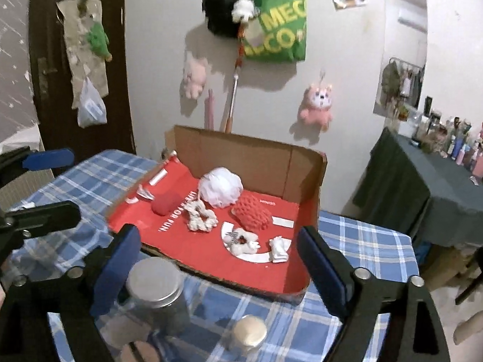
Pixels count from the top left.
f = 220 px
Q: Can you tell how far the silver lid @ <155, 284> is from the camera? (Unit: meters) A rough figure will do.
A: roughly 0.19 m
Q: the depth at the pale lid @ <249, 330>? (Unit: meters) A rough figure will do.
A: roughly 0.19 m
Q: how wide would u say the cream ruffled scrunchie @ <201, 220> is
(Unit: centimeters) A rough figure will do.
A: roughly 5 cm
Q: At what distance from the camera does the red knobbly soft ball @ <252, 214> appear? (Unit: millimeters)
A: roughly 397 mm
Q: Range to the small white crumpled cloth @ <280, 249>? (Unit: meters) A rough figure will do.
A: roughly 0.35 m
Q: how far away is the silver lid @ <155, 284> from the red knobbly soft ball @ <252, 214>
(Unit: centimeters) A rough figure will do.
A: roughly 24 cm
